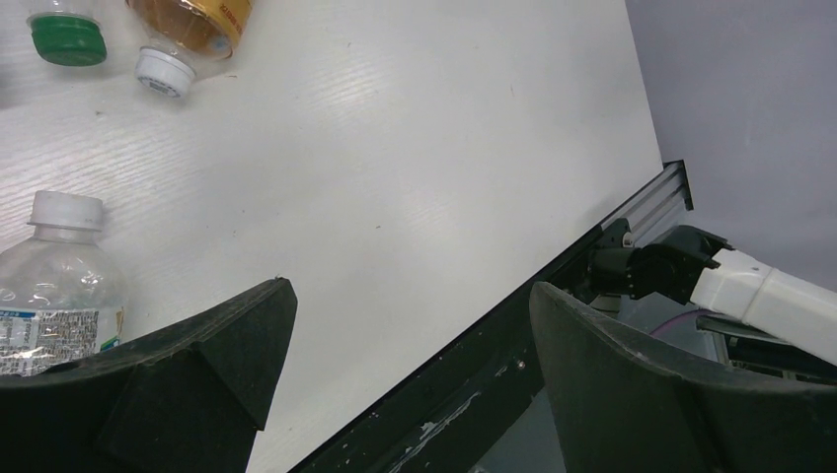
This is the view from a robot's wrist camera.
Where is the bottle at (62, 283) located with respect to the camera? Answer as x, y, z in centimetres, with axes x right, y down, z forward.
(-19.0, 2.2, 22.2)
